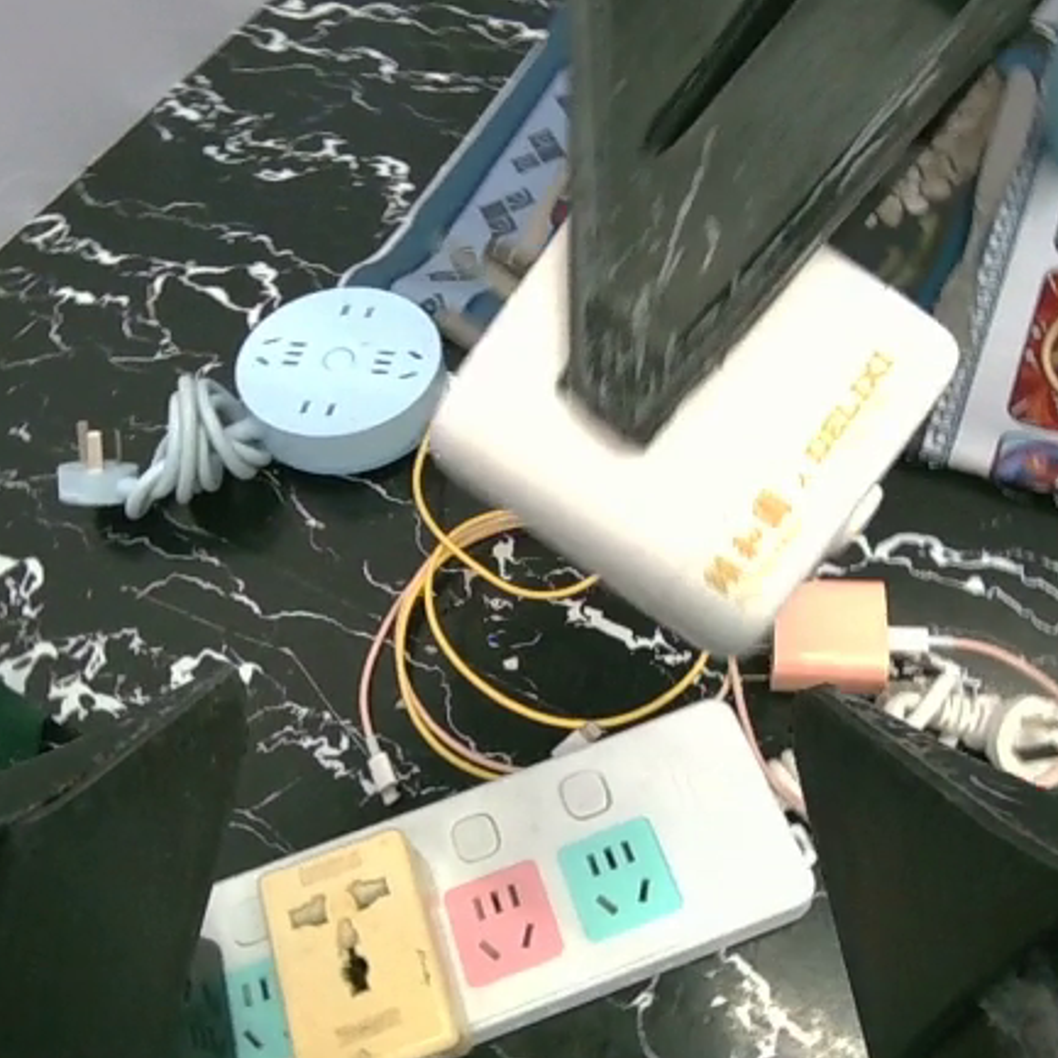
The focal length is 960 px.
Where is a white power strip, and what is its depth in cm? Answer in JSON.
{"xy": [660, 822], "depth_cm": 32.9}
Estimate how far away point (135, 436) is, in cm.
49.9
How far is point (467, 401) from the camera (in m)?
0.13
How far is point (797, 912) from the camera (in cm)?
31.7
